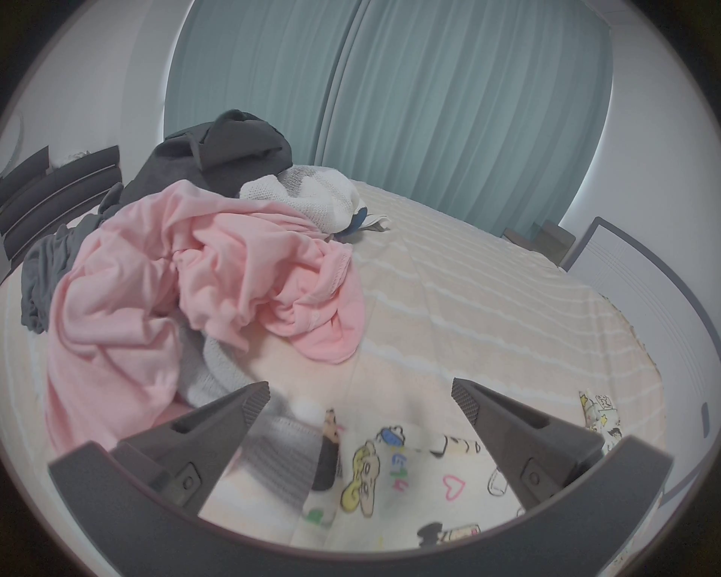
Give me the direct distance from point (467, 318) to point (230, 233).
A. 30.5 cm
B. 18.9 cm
A
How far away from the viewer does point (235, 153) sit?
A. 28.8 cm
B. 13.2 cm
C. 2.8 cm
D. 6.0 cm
B
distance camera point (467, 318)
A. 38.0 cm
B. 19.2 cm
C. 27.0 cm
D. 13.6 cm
C
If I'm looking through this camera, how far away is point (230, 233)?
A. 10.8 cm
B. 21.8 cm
A
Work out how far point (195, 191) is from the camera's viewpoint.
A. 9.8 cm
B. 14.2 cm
A
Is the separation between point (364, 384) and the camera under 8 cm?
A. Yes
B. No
B
